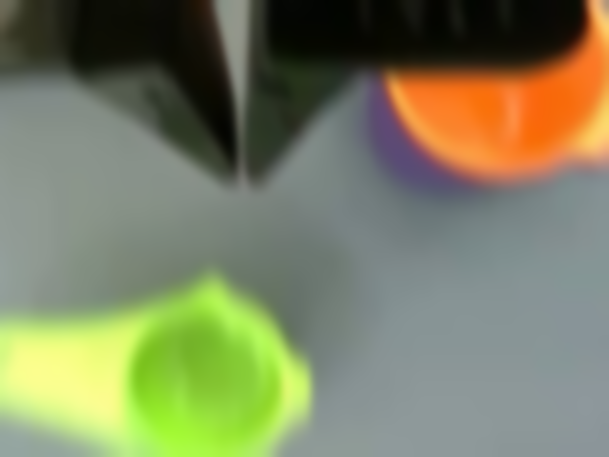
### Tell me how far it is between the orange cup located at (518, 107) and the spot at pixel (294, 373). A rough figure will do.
14 cm.

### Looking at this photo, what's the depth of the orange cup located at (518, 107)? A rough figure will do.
17 cm.

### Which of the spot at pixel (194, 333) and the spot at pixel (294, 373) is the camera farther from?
The spot at pixel (194, 333).

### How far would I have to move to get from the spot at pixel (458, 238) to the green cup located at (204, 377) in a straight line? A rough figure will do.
14 cm.

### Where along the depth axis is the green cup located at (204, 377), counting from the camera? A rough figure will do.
18 cm.

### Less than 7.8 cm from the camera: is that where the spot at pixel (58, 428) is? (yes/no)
No.

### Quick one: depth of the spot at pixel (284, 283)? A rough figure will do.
20 cm.

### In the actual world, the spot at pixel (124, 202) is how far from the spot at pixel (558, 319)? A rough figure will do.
22 cm.

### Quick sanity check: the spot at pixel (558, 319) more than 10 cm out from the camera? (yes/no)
Yes.

